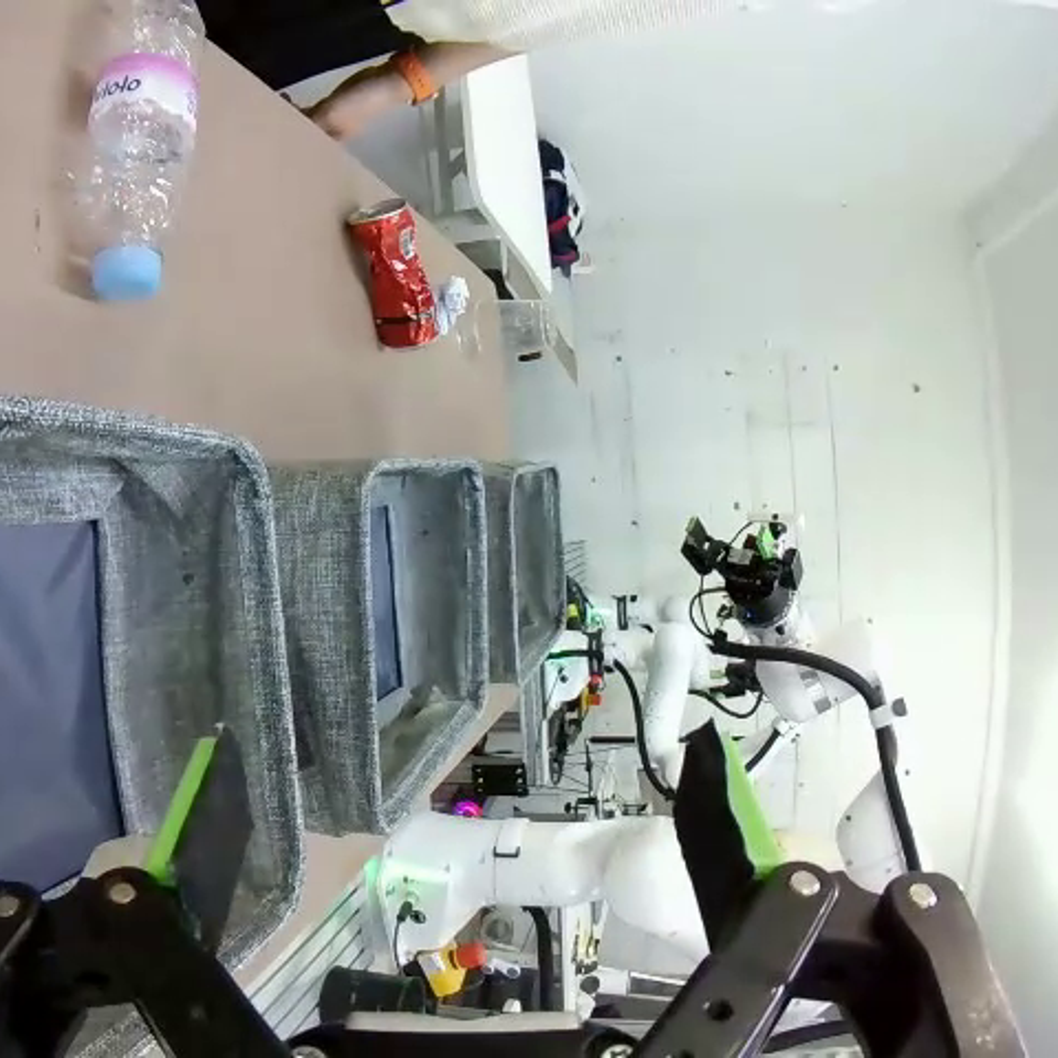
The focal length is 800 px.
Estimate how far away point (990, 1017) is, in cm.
6.1
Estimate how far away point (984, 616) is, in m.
3.050
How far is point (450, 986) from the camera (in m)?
1.010
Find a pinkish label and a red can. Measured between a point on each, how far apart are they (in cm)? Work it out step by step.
Pinkish label: at (135, 78), depth ≈ 31.2 cm
Red can: at (384, 230), depth ≈ 61.3 cm
Gap in the image plane ≈ 10.9 cm
Depth gap = 61.3 - 31.2 = 30.1 cm
Total distance = √(gap in the image plane² + depth gap²) = √(10.9² + 30.1²) = 32.0 cm
